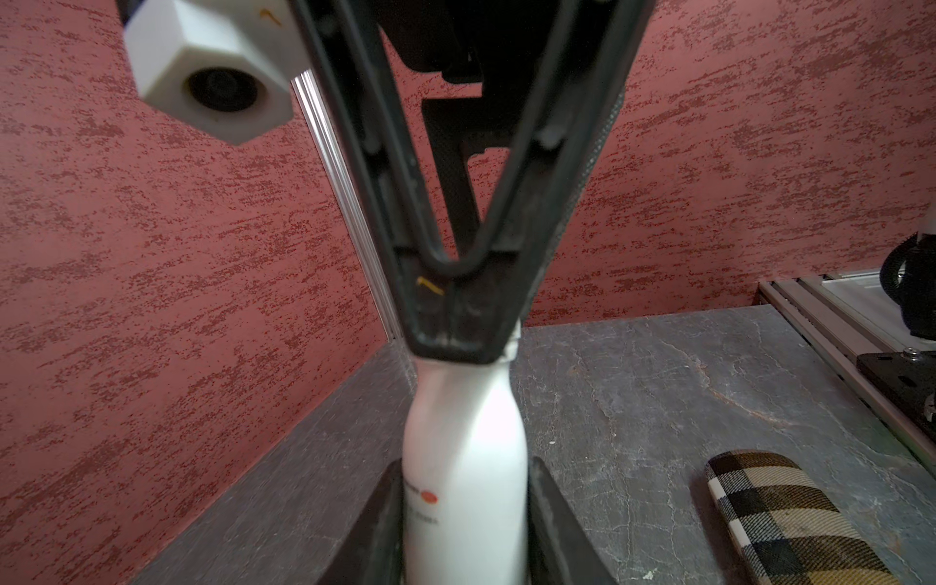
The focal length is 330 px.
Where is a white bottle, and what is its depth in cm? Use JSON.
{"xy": [463, 435], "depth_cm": 7.6}
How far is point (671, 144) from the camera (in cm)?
50.3
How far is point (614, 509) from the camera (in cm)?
27.8
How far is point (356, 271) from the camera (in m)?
0.77
